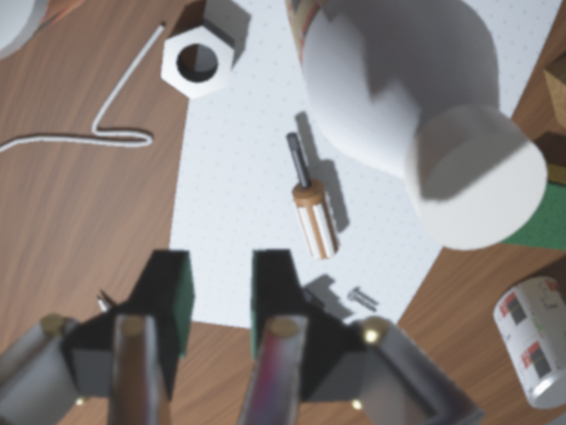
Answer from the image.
Find the depth of the bolt near <361, 302>.
=> Looks like 15.8 inches.
Find the depth of the nut near <190, 76>.
=> Looks like 10.4 inches.
Find the depth of the sponge near <563, 211>.
=> Looks like 12.4 inches.
Find the depth of the screwdriver near <312, 207>.
=> Looks like 12.3 inches.
Find the depth of the bottle near <407, 80>.
=> Looks like 4.2 inches.
Find the depth of the spot at pixel <57, 91>.
=> Looks like 10.8 inches.
